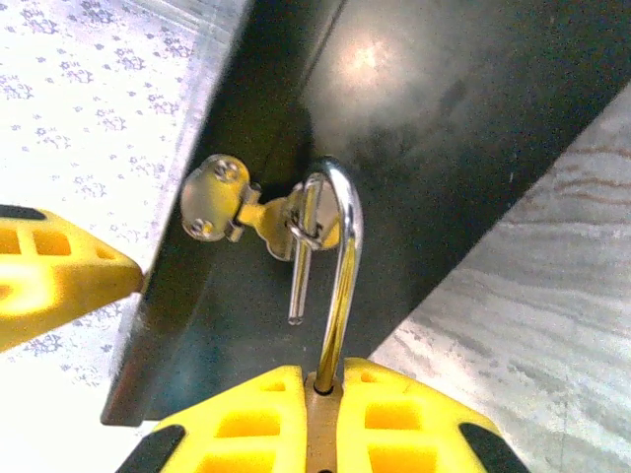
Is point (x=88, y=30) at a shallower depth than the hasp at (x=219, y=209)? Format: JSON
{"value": false}
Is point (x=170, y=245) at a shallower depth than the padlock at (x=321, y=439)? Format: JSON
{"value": false}
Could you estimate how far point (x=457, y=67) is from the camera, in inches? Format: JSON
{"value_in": 3.2}
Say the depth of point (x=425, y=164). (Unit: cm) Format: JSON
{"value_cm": 9.7}
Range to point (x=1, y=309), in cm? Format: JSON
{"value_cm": 9.3}
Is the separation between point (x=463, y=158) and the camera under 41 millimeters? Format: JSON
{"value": false}
